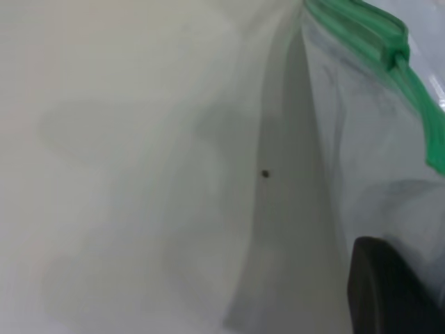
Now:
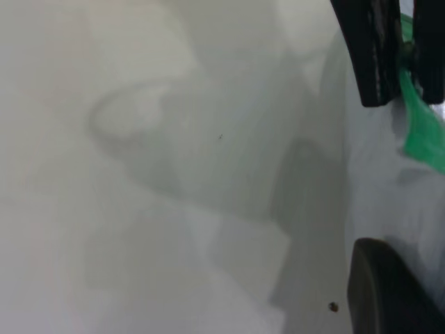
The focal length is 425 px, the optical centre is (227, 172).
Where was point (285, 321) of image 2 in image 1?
[219, 181]
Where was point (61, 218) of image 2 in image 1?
[18, 63]
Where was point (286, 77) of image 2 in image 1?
out of view
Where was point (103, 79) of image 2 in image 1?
out of view
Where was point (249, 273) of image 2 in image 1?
[193, 140]
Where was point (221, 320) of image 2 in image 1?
[160, 171]
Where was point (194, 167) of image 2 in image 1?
[157, 47]
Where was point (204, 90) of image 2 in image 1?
out of view
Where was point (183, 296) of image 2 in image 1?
[127, 147]
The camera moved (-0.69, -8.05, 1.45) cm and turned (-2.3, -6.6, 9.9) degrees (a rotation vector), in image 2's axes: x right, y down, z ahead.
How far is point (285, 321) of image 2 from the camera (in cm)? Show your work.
In image 1: (219, 181)
Lens distortion: small
Corrected for the turn = (219, 181) rotated by (2.3, 6.6, -9.9) degrees = (268, 161)
Disparity in y = 161 - 321 = -160 px
Pixels from centre = 161 - 172 = -11 px
Depth = (focal length * move down - pixels from centre * move ahead) / disparity = (425 * (-8.05) - (-11) * 1.45) / (-160) = (-3421.25 - (-15.95)) / (-160) = -3405.3 / (-160) = 21.3 cm
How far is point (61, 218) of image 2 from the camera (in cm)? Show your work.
In image 1: (18, 63)
Lens distortion: small
Corrected for the turn = (18, 63) rotated by (2.3, 6.6, -9.9) degrees = (58, 83)
Disparity in y = 83 - 218 = -135 px
Pixels from centre = 83 - 172 = -89 px
Depth = (focal length * move down - pixels from centre * move ahead) / disparity = (425 * (-8.05) - (-89) * 1.45) / (-135) = (-3421.25 - (-129.05)) / (-135) = -3292.2 / (-135) = 24.4 cm
